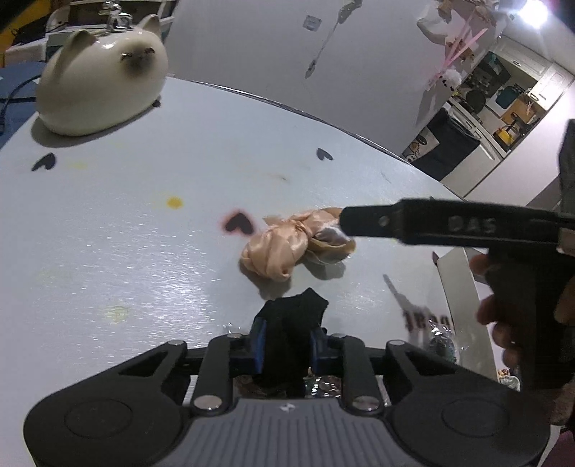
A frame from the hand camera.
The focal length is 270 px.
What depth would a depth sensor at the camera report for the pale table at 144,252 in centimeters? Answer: About 18.5 centimetres.
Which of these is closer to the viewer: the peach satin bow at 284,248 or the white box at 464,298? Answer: The peach satin bow.
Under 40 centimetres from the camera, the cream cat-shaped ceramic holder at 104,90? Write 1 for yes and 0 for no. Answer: 1
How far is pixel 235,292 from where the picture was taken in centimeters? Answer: About 20.2 centimetres.
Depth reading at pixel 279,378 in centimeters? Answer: About 13.6 centimetres.
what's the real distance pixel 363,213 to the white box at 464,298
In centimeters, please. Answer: About 25.0 centimetres.
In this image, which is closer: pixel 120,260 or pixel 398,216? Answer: Pixel 398,216.
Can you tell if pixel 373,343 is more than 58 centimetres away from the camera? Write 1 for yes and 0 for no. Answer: 0
